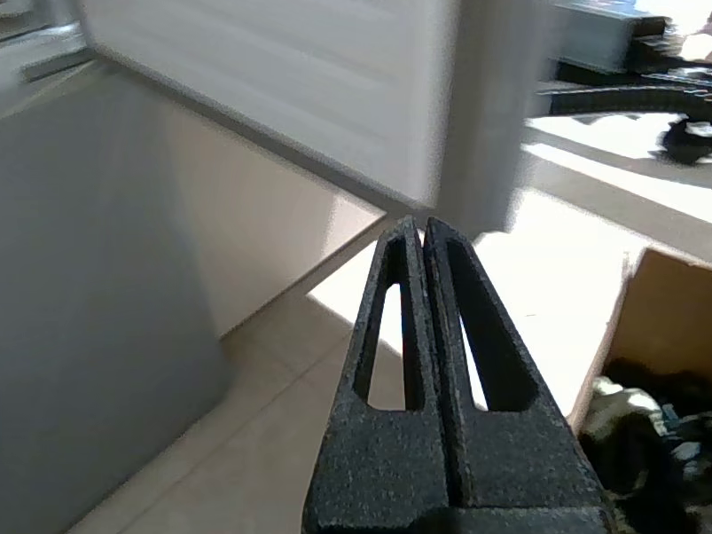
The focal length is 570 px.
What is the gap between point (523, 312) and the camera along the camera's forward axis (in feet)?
4.567

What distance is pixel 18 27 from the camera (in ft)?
2.278

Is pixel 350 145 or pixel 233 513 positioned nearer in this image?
pixel 350 145

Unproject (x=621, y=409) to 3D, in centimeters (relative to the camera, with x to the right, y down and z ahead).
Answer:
(46.5, 24.9, 100.3)

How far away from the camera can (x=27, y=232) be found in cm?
72.2

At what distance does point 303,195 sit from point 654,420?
79.1cm

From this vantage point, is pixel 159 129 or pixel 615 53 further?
pixel 159 129

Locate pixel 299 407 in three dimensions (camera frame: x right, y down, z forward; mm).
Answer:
(-117, 288, 1202)

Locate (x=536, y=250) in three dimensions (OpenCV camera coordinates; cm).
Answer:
(48.6, -4.6, 154.0)

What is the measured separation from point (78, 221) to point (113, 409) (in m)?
0.362

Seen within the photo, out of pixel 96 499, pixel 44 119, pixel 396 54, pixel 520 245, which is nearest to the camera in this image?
pixel 396 54

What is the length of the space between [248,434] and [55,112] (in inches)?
28.20

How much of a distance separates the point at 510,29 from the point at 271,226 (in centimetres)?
90.1

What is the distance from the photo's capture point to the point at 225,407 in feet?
3.939

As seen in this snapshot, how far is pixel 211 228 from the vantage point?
105.5cm

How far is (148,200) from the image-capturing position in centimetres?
83.8

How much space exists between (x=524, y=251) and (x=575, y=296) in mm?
186

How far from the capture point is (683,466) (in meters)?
0.970

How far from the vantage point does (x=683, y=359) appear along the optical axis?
1.046 metres

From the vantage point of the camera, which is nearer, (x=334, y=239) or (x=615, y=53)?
(x=615, y=53)

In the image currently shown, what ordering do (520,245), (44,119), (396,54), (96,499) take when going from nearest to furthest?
(396,54)
(44,119)
(96,499)
(520,245)

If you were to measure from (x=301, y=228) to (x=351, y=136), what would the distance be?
2.733ft

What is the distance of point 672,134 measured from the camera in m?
0.448
